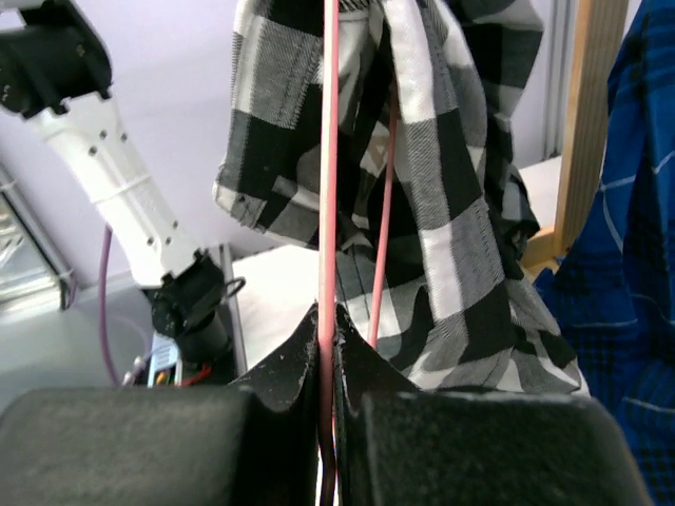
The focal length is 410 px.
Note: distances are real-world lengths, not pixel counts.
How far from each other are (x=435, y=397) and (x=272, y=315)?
58.4 centimetres

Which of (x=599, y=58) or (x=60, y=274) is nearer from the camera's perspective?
(x=599, y=58)

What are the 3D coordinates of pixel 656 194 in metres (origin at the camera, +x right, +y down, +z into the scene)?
(0.193, -0.038, 0.247)

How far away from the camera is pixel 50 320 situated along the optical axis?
2.301 feet

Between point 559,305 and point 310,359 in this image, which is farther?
point 559,305

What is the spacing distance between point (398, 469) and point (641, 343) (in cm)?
41.1

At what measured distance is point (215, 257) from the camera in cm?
77.8

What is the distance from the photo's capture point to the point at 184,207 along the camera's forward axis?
75.6 cm

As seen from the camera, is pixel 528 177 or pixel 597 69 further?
pixel 528 177

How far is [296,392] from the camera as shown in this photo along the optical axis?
7.5 cm

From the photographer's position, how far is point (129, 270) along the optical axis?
77.0 cm

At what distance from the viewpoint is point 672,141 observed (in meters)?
0.234

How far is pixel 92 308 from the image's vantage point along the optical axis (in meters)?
0.711

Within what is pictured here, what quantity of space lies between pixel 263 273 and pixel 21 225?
1.333ft

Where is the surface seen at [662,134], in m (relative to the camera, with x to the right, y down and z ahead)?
(0.185, -0.069, 0.232)

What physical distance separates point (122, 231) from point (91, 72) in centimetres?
15.3

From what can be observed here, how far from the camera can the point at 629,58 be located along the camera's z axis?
22.9cm

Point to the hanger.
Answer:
(328, 158)
